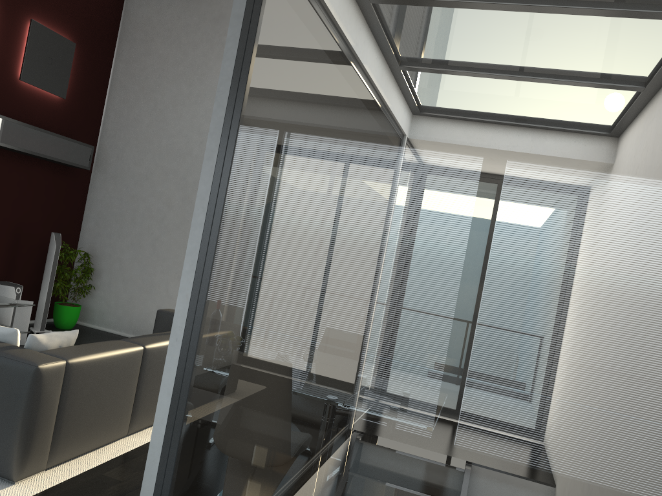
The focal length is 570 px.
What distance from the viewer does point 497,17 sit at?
5.80ft

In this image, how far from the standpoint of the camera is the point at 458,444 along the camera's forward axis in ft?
5.66

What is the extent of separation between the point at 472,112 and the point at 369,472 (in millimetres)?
1169

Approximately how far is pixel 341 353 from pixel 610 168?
3.21 feet

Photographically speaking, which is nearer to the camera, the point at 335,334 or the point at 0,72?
the point at 335,334

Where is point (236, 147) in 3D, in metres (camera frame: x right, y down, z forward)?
(-0.33, -0.35, 1.99)

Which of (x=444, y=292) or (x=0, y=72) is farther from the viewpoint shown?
(x=0, y=72)

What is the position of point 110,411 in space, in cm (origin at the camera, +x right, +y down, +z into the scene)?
(-143, 106, 372)

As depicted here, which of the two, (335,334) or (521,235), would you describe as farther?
(335,334)

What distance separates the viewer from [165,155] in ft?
23.9

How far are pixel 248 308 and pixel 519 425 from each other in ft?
3.04

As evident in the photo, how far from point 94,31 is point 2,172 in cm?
219

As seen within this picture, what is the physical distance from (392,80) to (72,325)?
6382 millimetres

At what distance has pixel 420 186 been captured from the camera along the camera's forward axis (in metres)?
1.80

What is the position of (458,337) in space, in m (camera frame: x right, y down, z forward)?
(0.39, 0.27, 1.74)

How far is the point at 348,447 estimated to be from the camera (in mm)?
1818

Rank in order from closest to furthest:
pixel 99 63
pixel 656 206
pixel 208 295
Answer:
pixel 656 206
pixel 208 295
pixel 99 63

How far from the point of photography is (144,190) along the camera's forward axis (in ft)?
24.1

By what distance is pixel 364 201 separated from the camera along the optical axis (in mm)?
1850

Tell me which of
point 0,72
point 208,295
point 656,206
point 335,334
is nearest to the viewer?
point 656,206

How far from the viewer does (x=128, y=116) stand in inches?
294

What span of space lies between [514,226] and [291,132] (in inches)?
31.0

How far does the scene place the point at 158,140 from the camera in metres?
7.32
